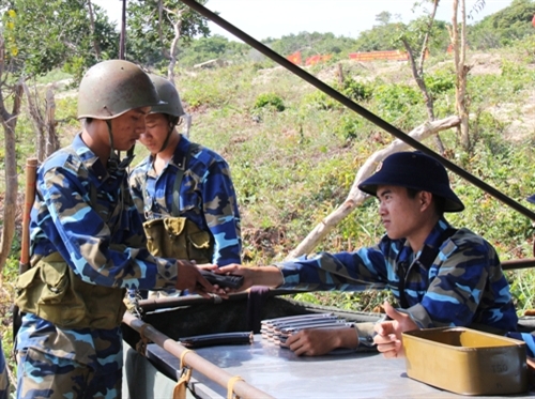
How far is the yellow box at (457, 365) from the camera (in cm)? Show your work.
Endpoints: (405, 360), (526, 360)
Real size ≈ 36.5 cm
Apparent size = 526 − 405 = 121 px
Focal length ≈ 890 px
Depth = focal length × real size / apparent size = 890 × 36.5 / 121 = 268.5 cm
